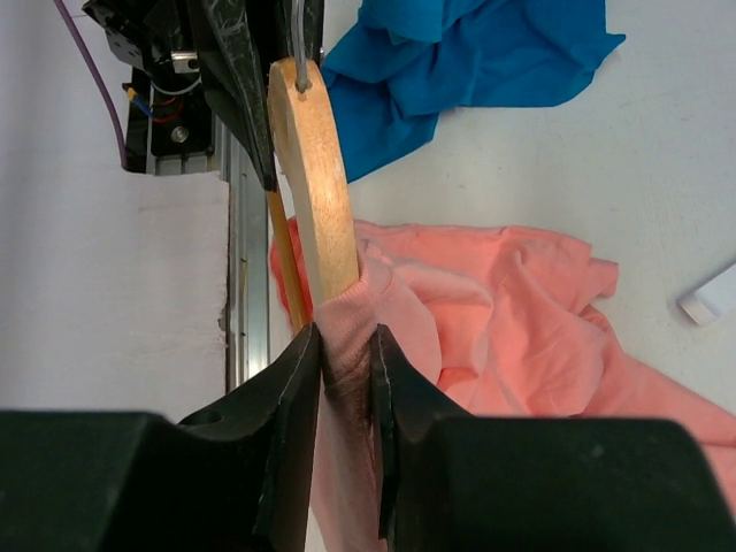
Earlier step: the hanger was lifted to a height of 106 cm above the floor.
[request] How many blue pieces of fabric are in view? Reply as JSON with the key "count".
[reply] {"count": 1}
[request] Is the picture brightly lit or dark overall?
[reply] Fairly brightly lit
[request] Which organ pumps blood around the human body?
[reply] The heart pumps blood around the human body.
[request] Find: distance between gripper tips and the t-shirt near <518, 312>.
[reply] Approximately 28.8 centimeters.
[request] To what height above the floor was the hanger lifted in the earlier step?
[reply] The hanger was lifted to 106 cm above the floor.
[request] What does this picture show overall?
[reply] Black robot grippers are handling a pink garment on a wooden hanger above a pale surface, with a blue cloth lying nearby.
